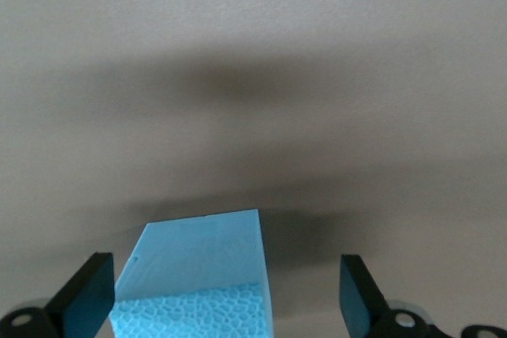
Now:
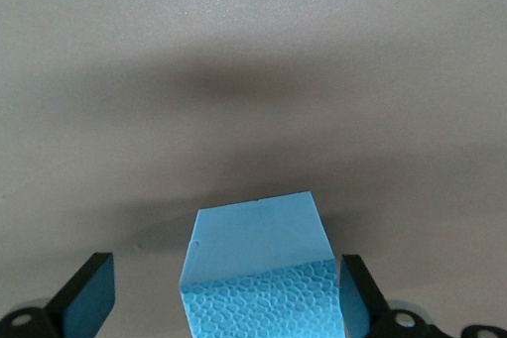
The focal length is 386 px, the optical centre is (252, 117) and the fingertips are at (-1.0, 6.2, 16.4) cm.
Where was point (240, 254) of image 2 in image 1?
[173, 271]
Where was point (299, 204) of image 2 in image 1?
[242, 223]
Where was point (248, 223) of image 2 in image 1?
[191, 239]
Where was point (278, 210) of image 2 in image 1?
[221, 228]
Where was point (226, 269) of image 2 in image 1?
[156, 287]
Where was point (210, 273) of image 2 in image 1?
[140, 291]
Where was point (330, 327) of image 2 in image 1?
out of view
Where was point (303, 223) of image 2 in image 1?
[240, 244]
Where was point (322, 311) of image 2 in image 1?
[248, 333]
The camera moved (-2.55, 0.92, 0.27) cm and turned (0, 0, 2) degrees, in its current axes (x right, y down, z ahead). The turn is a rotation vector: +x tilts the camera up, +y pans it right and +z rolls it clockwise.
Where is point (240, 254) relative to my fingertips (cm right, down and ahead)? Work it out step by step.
Same point in image 1: (173, 271)
Lens distortion: small
With the camera's turn undone = (173, 271) rotated by (0, 0, -2) degrees = (178, 274)
Disparity in x = 178 - 240 = -62 px
Pixels from centre = 178 - 252 = -74 px
Depth = (focal length * move right - pixels from centre * move ahead) / disparity = (386 * (-2.55) - (-74) * 0.27) / (-62) = (-984.3 - (-19.98)) / (-62) = -964.32 / (-62) = 15.6 cm
Right of the camera = (x - centre x) * depth / focal length = (240 - 252) * 15.6 / 386 = -0.5 cm
Down from the camera = (y - centre y) * depth / focal length = (254 - 117) * 15.6 / 386 = 5.5 cm
From the fingertips = (right, down, depth) - fingertips = (-0.5, 5.5, 15.6) - (-1.0, 6.2, 16.4) = (0.5, -0.7, -0.8) cm
Would the fingertips close on that exact spot? yes
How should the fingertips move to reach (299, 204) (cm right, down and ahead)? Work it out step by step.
Same point in image 1: (242, 223)
Lens distortion: small
With the camera's turn undone = (242, 223) rotated by (0, 0, -2) degrees = (246, 223)
Disparity in x = 246 - 299 = -53 px
Pixels from centre = 246 - 252 = -6 px
Depth = (focal length * move right - pixels from centre * move ahead) / disparity = (386 * (-2.55) - (-6) * 0.27) / (-53) = (-984.3 - (-1.62)) / (-53) = -982.68 / (-53) = 18.5 cm
Right of the camera = (x - centre x) * depth / focal length = (299 - 252) * 18.5 / 386 = 2.3 cm
Down from the camera = (y - centre y) * depth / focal length = (204 - 117) * 18.5 / 386 = 4.2 cm
From the fingertips = (right, down, depth) - fingertips = (2.3, 4.2, 18.5) - (-1.0, 6.2, 16.4) = (3.3, -2.0, 2.1) cm
Would the fingertips close on that exact spot? no
